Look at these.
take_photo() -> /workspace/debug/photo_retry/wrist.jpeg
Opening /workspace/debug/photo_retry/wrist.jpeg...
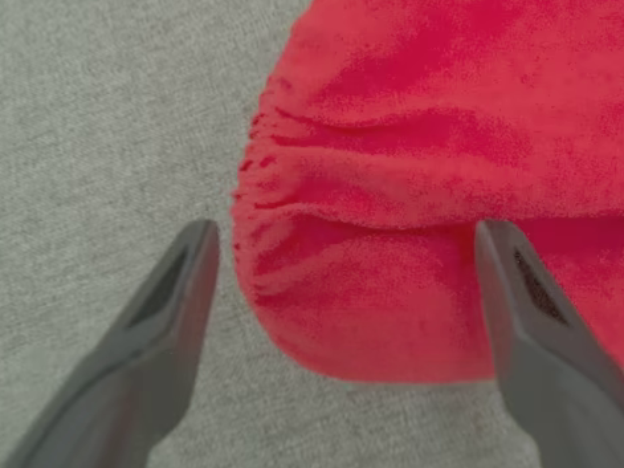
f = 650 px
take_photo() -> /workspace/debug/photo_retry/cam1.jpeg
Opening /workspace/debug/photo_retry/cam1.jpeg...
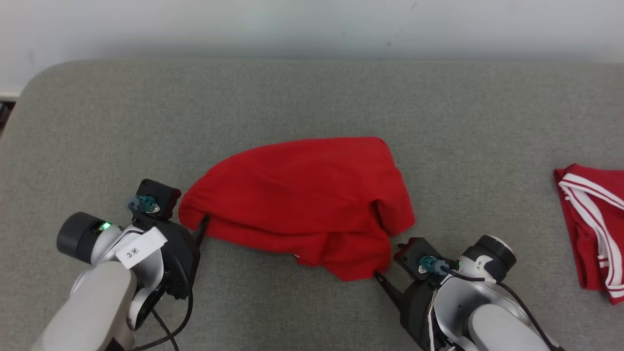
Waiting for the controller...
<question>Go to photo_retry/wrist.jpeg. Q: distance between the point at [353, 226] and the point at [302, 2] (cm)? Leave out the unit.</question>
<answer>8.3</answer>
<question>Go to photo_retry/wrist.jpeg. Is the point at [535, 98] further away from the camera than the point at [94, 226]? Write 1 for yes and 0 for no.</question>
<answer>0</answer>
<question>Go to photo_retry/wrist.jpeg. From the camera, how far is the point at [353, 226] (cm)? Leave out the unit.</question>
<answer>11.0</answer>
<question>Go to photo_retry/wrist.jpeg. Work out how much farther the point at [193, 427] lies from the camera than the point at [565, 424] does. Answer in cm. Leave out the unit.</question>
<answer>7.1</answer>
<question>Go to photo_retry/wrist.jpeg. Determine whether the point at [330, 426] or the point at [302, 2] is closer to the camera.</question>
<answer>point at [330, 426]</answer>
